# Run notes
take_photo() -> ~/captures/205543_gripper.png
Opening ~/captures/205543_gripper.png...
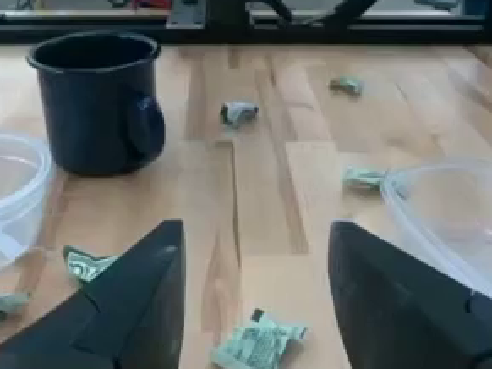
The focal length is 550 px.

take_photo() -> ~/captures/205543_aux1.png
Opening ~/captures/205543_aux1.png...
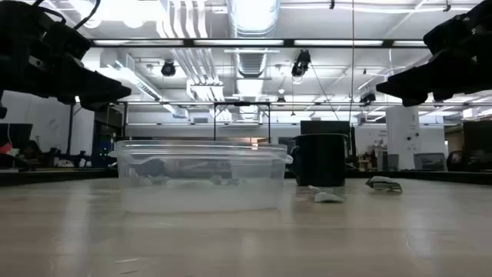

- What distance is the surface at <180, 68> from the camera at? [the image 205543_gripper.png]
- about 560mm
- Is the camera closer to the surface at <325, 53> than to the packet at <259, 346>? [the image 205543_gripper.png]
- no
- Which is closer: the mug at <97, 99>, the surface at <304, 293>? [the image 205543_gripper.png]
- the surface at <304, 293>
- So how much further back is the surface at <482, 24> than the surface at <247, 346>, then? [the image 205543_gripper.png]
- about 465mm
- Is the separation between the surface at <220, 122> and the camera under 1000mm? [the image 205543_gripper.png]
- yes
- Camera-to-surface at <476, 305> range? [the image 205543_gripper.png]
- about 74mm
